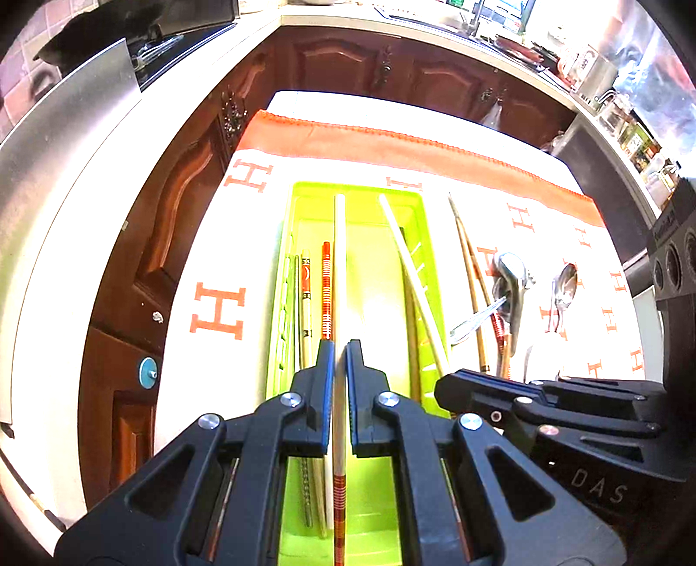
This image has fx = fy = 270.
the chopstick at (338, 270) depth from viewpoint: 14.4 cm
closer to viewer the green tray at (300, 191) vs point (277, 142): The green tray at (300, 191)
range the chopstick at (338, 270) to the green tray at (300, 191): 11.0 cm
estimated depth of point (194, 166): 32.0 cm
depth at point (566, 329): 23.3 cm
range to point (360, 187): 22.1 cm
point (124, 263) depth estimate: 19.0 cm
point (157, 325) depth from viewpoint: 25.6 cm
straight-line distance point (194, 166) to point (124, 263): 19.4 cm
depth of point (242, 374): 18.2 cm
